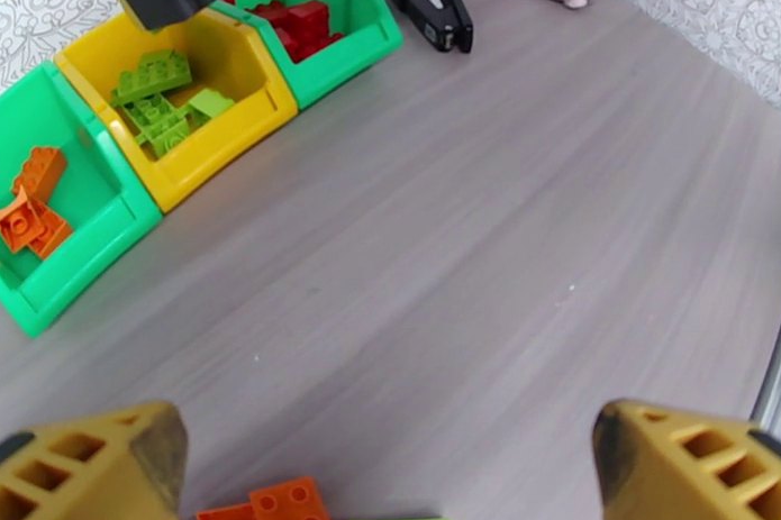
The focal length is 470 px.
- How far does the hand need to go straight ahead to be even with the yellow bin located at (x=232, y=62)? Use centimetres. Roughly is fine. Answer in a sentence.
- Projected onto the approach axis, the distance from the fingertips to the yellow bin located at (x=232, y=62) comes to 28 cm.
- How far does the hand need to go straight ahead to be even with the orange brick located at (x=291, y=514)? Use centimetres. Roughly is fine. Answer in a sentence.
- Projected onto the approach axis, the distance from the fingertips to the orange brick located at (x=291, y=514) comes to 4 cm.
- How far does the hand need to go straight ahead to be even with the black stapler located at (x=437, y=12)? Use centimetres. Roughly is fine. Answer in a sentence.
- Projected onto the approach axis, the distance from the fingertips to the black stapler located at (x=437, y=12) comes to 40 cm.
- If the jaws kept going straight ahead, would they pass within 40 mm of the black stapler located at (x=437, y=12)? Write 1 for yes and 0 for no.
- 0
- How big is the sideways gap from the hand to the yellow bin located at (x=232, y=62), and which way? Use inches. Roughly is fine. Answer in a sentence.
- Measured sideways from the fingers, the position of the yellow bin located at (x=232, y=62) is 4 in left.
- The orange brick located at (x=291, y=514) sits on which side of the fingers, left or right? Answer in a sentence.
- Compared with the jaws, the orange brick located at (x=291, y=514) is off to the left.
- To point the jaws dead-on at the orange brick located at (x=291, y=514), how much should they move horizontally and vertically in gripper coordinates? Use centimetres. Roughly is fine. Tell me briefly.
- Shift 4 cm left and 13 cm down.
